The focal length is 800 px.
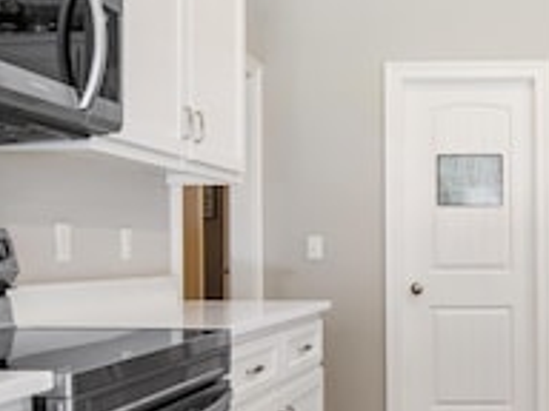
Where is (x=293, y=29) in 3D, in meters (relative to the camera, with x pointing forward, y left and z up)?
(4.24, -0.13, 0.89)

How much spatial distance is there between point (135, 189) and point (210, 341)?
1110mm

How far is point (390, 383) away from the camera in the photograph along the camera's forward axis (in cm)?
402

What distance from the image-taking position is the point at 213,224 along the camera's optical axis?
15.6 feet

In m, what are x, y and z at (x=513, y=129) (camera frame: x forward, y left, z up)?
(3.95, -1.21, 0.39)

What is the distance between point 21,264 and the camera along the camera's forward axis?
237 cm

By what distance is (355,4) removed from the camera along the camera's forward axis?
4.15 meters

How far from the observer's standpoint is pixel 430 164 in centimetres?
408

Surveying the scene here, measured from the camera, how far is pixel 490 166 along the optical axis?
4.00 meters

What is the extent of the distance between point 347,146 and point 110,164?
1.68m

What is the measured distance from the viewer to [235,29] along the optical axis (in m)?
2.99

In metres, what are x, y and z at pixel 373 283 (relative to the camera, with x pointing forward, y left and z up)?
(4.09, -0.51, -0.40)

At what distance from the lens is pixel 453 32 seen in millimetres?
3993

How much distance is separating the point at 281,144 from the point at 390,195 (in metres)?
0.61

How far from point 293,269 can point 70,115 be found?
96.9 inches

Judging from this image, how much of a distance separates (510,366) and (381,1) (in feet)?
6.47

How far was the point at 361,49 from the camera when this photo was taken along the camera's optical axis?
4141 millimetres
